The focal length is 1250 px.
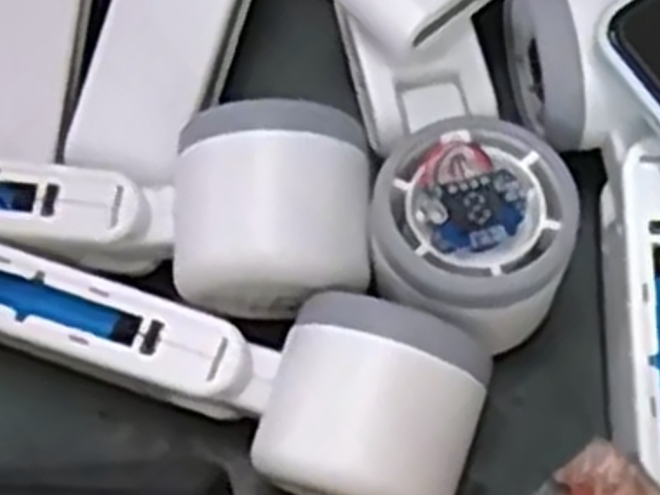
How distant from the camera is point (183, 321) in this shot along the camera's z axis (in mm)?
357

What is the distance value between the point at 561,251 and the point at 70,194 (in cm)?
14.4

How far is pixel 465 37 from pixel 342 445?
0.136 metres

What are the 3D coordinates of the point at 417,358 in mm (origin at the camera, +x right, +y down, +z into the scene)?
(24, 31, 349)

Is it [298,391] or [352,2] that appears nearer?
[298,391]

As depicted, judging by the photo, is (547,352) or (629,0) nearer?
(629,0)

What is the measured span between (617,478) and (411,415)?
5.8cm

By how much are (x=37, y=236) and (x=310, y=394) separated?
0.096 m

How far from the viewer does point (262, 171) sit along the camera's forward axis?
0.353m

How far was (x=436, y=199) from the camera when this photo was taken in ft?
1.172

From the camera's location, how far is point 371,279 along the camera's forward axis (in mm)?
363

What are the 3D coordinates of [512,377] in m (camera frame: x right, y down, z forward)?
(0.057, 0.041, 0.390)

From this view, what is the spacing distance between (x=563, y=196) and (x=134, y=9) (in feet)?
0.502

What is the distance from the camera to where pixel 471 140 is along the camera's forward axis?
362 mm

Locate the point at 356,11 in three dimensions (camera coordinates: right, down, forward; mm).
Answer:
(8, -73, 384)

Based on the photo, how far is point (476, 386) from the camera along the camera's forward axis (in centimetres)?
35.7

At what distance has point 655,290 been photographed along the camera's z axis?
35.6cm

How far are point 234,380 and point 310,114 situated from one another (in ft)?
0.272

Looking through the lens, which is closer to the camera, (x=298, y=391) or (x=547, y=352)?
(x=298, y=391)

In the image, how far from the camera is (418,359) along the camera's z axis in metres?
0.349

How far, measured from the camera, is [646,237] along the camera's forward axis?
1.178ft
